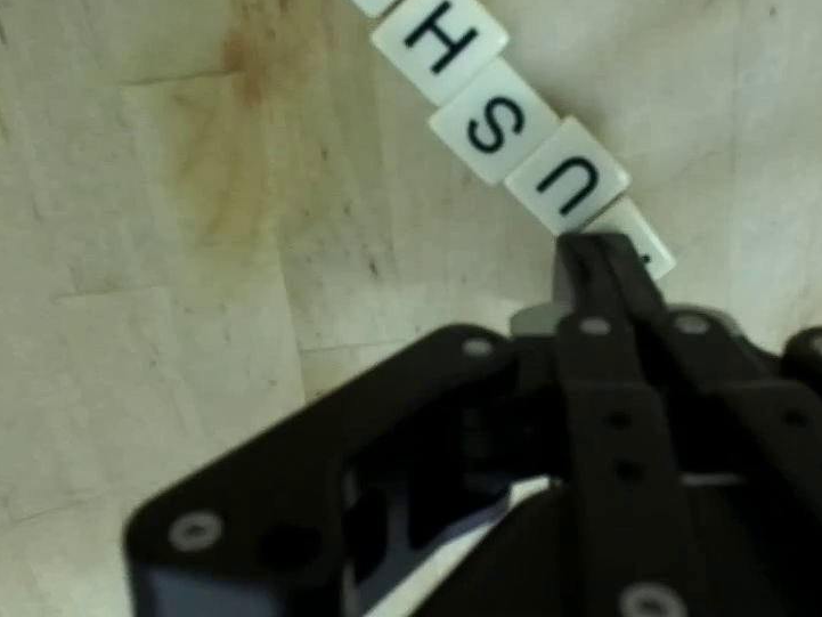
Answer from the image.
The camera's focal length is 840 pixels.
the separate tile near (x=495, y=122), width 19mm.
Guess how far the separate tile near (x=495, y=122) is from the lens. 158mm.
